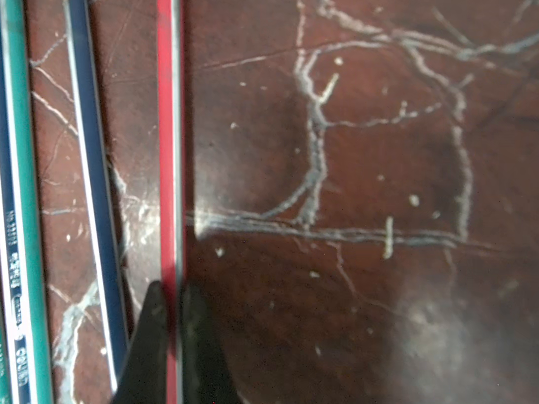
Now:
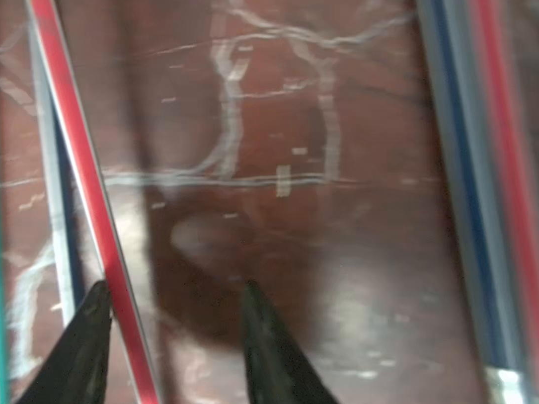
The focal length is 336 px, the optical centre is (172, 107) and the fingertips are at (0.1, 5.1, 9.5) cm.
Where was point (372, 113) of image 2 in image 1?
[534, 155]
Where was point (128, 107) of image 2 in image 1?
[184, 133]
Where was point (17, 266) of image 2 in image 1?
[63, 299]
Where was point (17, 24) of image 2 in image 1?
[57, 32]
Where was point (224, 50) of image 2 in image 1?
[312, 63]
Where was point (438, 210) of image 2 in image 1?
out of view
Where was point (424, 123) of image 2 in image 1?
out of view
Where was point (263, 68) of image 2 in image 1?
[365, 87]
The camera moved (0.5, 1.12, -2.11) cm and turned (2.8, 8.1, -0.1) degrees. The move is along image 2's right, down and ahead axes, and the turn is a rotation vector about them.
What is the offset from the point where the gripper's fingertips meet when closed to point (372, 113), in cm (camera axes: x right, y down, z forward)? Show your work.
Match in image 1: (534, 155)
Lens distortion: small
With the camera's turn undone = (534, 155) rotated by (-2.8, -8.1, 0.1) degrees = (446, 165)
Disparity in x = 446 - 372 = 74 px
Pixels from centre = 446 - 172 = 274 px
Depth = (focal length × move right - pixels from centre × move ahead) / disparity = (336 × 0.5 - 274 × (-2.11)) / 74 = (168 - (-578.14)) / 74 = 746.14 / 74 = 10.1 cm
Right of the camera = (x - centre x) × depth / focal length = (372 - 172) × 10.1 / 336 = 6.0 cm
Down from the camera = (y - centre y) × depth / focal length = (113 - 107) × 10.1 / 336 = 0.2 cm
Offset = (right, down, depth) - fingertips = (6.0, 0.2, 10.1) - (0.1, 5.1, 9.5) = (5.9, -4.9, 0.6) cm
Between the fingers? no
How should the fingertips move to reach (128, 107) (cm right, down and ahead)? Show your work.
Match in image 1: (184, 133)
Lens distortion: small
With the camera's turn undone = (184, 133) rotated by (-2.8, -8.1, 0.1) degrees = (136, 150)
Disparity in y = 150 - 107 = 43 px
Pixels from centre = 150 - 107 = 43 px
Depth = (focal length × move down - pixels from centre × move ahead) / disparity = (336 × 1.12 - 43 × (-2.11)) / 43 = (376.32 - (-90.73)) / 43 = 467.05 / 43 = 10.9 cm
Right of the camera = (x - centre x) × depth / focal length = (128 - 172) × 10.9 / 336 = -1.4 cm
Down from the camera = (y - centre y) × depth / focal length = (107 - 107) × 10.9 / 336 = 0.0 cm
Offset = (right, down, depth) - fingertips = (-1.4, 0.0, 10.9) - (0.1, 5.1, 9.5) = (-1.5, -5.1, 1.4) cm
Between the fingers? no
